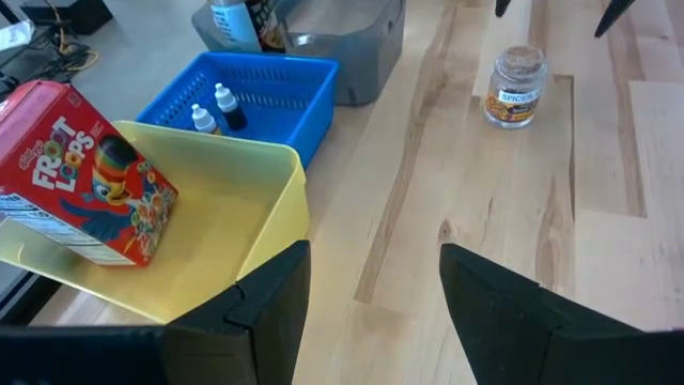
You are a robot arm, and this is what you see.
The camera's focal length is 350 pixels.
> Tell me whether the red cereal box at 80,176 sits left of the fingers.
yes
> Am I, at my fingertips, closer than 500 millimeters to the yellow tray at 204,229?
yes
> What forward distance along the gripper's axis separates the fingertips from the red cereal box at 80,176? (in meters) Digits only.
0.111
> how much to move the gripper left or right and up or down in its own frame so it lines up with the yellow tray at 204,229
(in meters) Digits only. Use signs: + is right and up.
-0.126, -0.068
